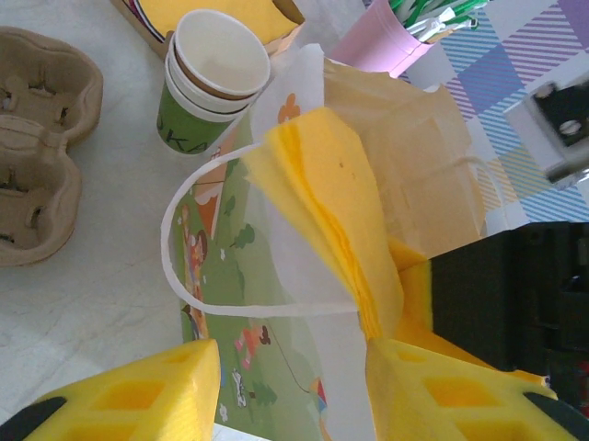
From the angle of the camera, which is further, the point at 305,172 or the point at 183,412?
the point at 305,172

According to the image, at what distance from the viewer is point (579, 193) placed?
0.579 meters

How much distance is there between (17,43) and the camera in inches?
12.48

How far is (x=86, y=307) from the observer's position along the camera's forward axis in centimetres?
32.2

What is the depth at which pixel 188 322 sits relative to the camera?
35.1cm

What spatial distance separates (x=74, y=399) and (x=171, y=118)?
0.337 meters

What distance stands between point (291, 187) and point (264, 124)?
0.090 meters

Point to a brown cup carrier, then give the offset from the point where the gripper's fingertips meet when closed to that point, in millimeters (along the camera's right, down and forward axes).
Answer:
(37, 156), offset (-209, -89, 203)

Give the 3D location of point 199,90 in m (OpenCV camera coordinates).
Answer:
(-0.076, -0.111, 0.304)

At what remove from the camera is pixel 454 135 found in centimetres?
25.1

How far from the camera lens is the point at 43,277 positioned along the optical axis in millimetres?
313

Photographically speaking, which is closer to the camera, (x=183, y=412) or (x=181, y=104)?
(x=183, y=412)

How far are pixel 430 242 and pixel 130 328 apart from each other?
0.897 ft

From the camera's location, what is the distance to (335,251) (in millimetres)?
136

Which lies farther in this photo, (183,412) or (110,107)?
(110,107)

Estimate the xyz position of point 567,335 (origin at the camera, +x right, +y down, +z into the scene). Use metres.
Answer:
(0.093, 0.038, 0.120)

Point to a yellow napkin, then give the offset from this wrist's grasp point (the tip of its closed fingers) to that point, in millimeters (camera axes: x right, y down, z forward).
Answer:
(327, 197), offset (13, -44, 43)

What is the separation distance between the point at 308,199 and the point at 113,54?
1.319ft

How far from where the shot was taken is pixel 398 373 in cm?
7.0
